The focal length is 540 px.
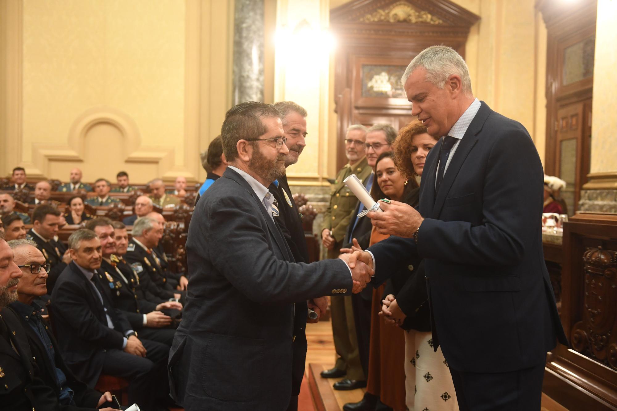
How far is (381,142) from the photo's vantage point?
3451mm

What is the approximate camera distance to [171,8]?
9500 mm

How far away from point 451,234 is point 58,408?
1.65 meters

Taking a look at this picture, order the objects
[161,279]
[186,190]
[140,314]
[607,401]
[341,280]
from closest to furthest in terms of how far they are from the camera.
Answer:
[341,280] < [607,401] < [140,314] < [161,279] < [186,190]

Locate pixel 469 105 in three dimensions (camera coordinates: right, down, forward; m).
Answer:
(0.52, -0.32, 1.76)

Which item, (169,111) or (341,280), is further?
(169,111)

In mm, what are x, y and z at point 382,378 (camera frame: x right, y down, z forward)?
(377, 886, 2789)

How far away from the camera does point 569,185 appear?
734 cm

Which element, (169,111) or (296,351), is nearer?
(296,351)

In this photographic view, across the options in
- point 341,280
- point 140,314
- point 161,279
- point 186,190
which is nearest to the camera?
point 341,280

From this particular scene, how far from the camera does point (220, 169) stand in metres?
3.34

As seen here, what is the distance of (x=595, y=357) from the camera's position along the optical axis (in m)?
2.87

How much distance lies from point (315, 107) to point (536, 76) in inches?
133

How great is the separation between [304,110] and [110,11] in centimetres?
814

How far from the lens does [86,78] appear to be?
958 cm

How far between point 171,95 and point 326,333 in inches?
234

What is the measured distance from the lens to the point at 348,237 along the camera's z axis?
3.50 m

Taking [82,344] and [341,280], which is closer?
[341,280]

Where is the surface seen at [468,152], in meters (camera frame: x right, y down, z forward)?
(0.49, -0.16, 1.66)

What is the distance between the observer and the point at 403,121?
27.9ft

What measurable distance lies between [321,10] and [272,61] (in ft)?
6.34

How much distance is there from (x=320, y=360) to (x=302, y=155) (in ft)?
11.0

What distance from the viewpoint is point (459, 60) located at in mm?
1738
